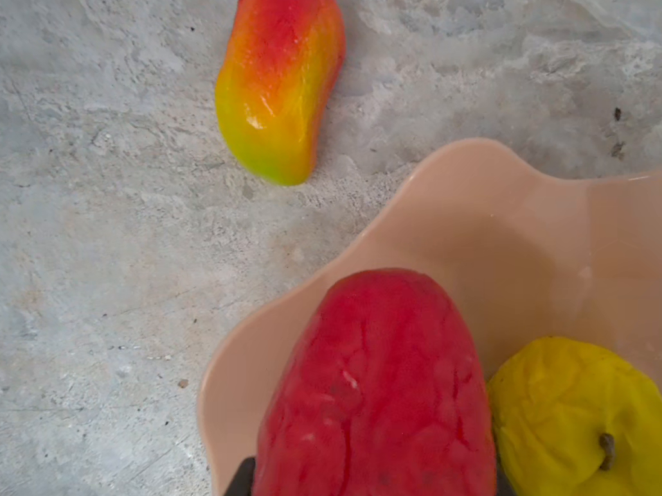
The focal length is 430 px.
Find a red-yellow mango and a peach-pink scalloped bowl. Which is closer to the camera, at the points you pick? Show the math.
Red-yellow mango: pixel (279, 59), depth ≈ 16.4 cm
Peach-pink scalloped bowl: pixel (596, 239), depth ≈ 19.0 cm
Depths: 16.4 < 19.0
Answer: red-yellow mango
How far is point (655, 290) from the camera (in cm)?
19.3
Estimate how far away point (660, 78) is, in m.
0.239
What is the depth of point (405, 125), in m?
0.210
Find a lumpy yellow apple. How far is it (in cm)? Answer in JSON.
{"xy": [583, 440], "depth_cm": 13.8}
